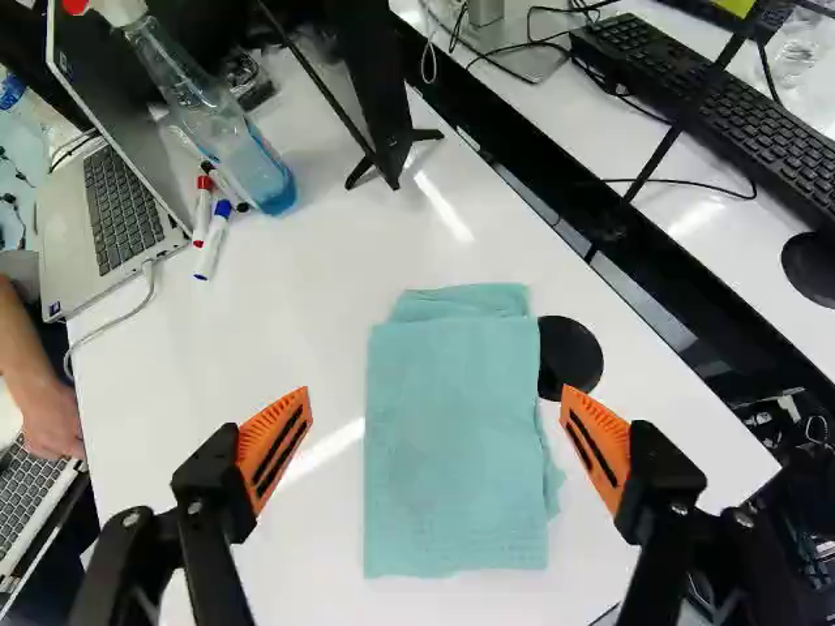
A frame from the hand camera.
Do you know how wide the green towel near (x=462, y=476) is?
It measures about 16.2cm.
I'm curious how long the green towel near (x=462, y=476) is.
It measures roughly 26.3cm.
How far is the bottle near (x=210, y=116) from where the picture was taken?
Close to 31.4cm.
